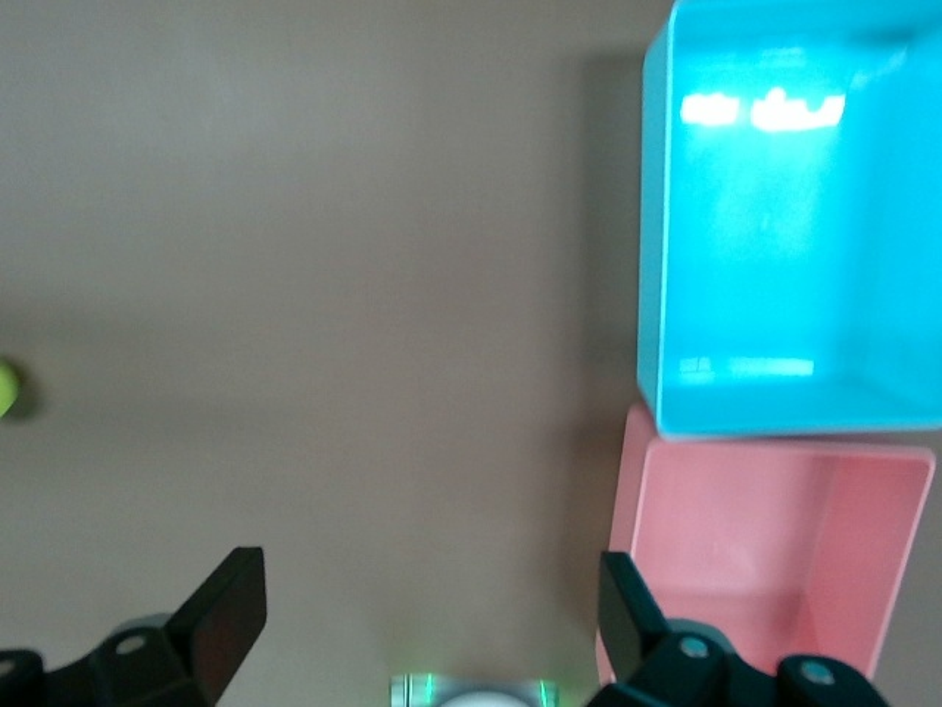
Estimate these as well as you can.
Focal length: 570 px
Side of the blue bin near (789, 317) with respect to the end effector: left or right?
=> Right.
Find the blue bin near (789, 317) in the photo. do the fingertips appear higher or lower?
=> Lower.
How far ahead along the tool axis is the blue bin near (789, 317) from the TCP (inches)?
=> About 12.9 in.
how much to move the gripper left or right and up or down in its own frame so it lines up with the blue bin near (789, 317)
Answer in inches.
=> Right by 11.2 in and up by 2.2 in.
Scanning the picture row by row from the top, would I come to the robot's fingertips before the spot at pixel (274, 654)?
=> Yes.
